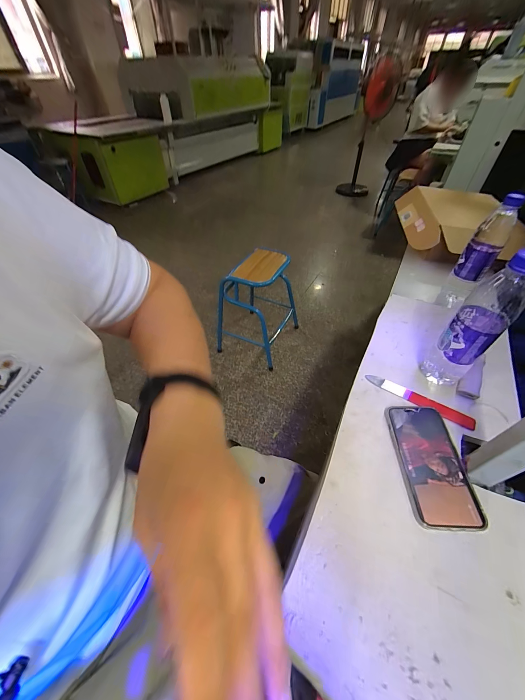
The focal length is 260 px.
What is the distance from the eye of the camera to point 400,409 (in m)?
0.411

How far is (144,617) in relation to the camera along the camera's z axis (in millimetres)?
318

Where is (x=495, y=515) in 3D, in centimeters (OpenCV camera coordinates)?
(28.6, 20.3, 31.9)

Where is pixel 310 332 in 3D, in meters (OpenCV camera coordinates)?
(0.308, -0.113, 1.670)

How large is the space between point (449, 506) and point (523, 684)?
5.56 inches

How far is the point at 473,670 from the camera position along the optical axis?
0.245 m

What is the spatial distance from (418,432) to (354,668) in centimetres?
26.9

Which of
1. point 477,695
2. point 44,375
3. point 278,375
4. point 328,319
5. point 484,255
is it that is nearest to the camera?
point 44,375

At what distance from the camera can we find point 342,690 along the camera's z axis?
236 mm

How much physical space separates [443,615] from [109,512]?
363 millimetres

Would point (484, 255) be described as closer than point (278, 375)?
Yes

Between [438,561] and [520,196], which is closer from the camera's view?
[438,561]

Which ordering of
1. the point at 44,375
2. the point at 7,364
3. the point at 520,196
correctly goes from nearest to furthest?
the point at 7,364, the point at 44,375, the point at 520,196

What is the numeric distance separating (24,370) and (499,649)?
1.598ft

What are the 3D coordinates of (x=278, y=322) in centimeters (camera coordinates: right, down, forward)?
(10.5, -18.0, 173.7)

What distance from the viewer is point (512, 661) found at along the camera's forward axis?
248mm

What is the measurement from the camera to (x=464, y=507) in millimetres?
323

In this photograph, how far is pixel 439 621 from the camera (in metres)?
0.267

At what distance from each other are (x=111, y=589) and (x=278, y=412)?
0.988 meters

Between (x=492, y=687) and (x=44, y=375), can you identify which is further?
(x=492, y=687)

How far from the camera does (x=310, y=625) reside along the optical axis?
0.870 feet

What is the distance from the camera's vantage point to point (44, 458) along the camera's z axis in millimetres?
203

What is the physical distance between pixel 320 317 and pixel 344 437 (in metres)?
1.354
